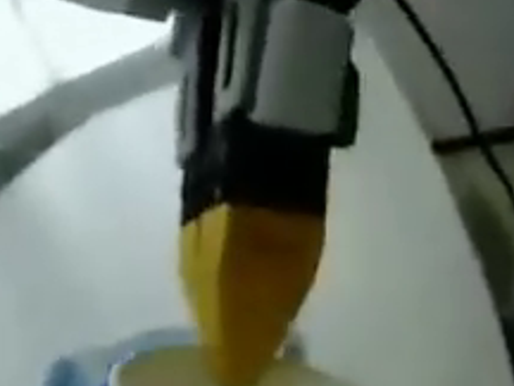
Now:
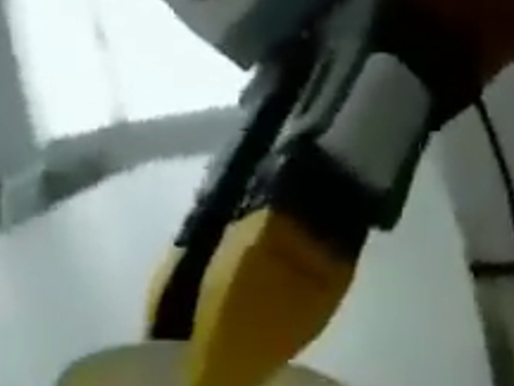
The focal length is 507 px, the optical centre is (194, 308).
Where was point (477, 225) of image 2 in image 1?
[427, 106]
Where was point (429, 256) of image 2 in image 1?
[391, 147]
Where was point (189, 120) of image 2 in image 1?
[127, 62]
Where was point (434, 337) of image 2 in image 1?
[409, 225]
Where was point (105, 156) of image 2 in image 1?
[52, 119]
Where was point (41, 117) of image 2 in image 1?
out of view
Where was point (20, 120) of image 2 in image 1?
out of view
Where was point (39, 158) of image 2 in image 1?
out of view
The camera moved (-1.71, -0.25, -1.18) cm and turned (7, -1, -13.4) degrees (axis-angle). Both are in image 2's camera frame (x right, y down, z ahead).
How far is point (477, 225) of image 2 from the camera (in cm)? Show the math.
In image 1: (427, 106)
Lens distortion: too large to triangulate
Depth by eye ≈ 198.0 cm
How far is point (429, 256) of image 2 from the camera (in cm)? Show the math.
In image 1: (391, 147)
Lens distortion: too large to triangulate
Depth by eye ≈ 63.3 cm
